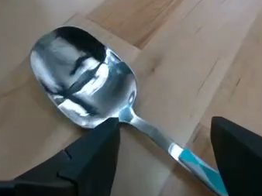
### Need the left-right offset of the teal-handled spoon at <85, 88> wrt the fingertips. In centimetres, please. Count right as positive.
-3.5

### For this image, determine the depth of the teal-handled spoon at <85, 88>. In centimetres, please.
10.4

